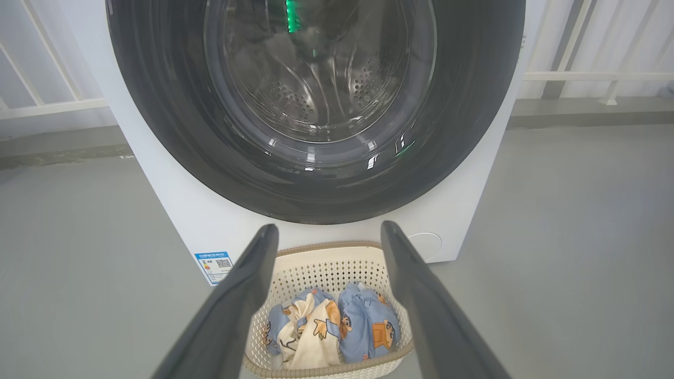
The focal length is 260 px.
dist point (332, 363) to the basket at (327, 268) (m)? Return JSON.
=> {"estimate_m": 0.174}
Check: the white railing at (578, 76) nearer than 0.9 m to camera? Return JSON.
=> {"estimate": false}
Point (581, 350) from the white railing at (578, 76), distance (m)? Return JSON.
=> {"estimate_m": 1.344}
